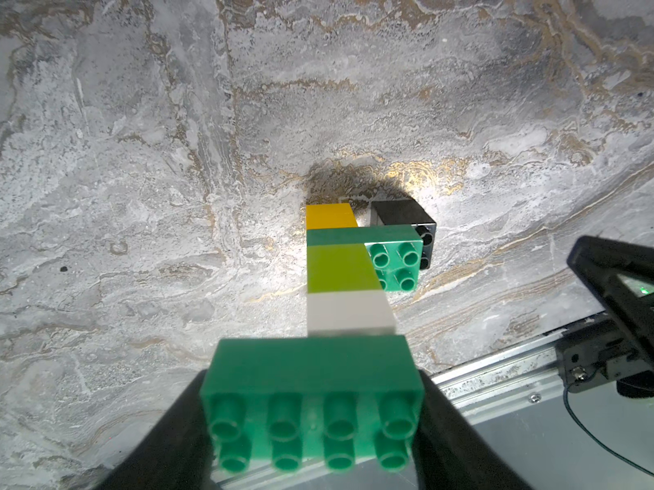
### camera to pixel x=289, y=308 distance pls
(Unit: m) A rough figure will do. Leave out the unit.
0.23

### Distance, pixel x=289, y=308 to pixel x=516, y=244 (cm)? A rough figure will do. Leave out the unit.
18

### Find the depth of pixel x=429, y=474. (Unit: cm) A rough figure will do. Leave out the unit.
8

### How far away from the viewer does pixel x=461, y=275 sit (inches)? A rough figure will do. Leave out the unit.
9

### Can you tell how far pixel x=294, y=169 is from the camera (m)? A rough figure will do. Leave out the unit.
0.18

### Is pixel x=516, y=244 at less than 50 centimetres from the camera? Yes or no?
Yes

